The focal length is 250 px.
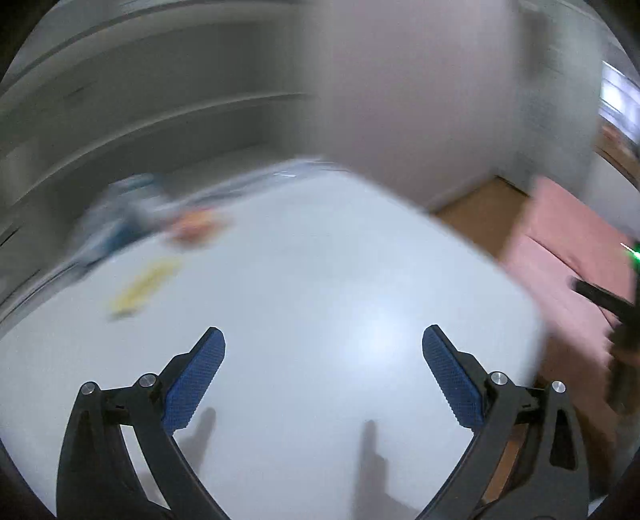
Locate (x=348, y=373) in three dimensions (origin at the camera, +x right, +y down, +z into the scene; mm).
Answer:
(21, 80, 161)

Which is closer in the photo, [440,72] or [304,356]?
[304,356]

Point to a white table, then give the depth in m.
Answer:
(320, 260), 0.240 m

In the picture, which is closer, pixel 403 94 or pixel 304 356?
pixel 304 356

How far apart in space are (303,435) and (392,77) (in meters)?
0.896

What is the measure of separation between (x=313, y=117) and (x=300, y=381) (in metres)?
0.455

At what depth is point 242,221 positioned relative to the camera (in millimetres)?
281

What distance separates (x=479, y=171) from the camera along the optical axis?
61.21 inches

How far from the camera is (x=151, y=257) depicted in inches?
9.22

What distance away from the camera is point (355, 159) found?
0.746m

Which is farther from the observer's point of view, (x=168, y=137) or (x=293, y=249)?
(x=168, y=137)

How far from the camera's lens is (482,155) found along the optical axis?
143.0 cm

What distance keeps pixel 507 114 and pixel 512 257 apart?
72.95 inches

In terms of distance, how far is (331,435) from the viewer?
0.129 metres

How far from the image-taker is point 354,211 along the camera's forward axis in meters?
0.301

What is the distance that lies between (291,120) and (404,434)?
17.67 inches

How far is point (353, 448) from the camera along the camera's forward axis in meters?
0.121

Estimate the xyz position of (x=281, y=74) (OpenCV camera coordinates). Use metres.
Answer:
(-0.080, -0.387, 0.396)
